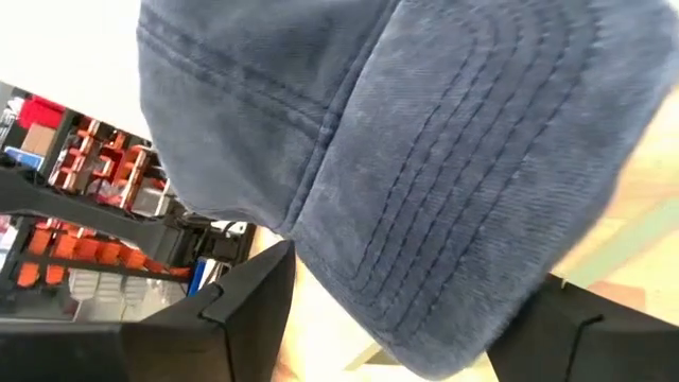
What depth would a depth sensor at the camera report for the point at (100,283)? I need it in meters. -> ~2.276 m
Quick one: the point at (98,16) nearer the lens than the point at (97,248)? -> yep
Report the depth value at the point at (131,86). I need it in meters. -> ~0.394 m
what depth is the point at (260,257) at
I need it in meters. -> ~0.089 m
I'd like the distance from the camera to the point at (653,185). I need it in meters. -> ~0.246 m
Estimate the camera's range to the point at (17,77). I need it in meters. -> ~0.354 m
